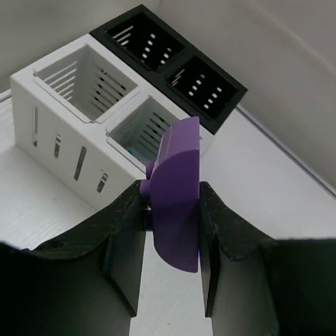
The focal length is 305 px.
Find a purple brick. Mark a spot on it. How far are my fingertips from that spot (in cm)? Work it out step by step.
Where the fingertips would meet: at (170, 187), depth ≈ 14.9 cm
Purple brick: at (178, 165), depth ≈ 11.1 cm
Ahead = object depth - fingertip depth = 11.1 - 14.9 = -3.8 cm
Right of the fingertips ≈ 0.5 cm
Down from the fingertips ≈ -1.2 cm
Total distance = √(ahead² + right² + down²) = √((-3.8)² + 0.5² + (-1.2)²) = 4.0 cm
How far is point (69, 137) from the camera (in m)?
0.296
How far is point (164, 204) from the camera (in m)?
0.119
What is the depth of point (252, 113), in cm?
64.5
